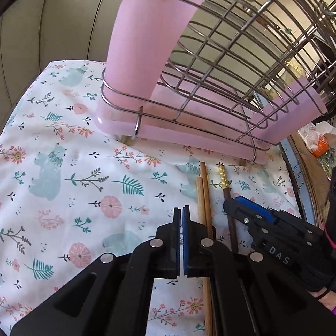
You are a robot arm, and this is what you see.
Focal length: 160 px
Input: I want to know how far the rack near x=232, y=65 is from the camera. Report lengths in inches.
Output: 32.3
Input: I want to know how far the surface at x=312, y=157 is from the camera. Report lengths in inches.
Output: 14.8
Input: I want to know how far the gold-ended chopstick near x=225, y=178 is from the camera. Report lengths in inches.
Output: 8.2
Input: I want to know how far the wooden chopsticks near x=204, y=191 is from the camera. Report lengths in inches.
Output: 7.1
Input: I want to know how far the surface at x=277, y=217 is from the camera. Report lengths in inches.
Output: 6.0
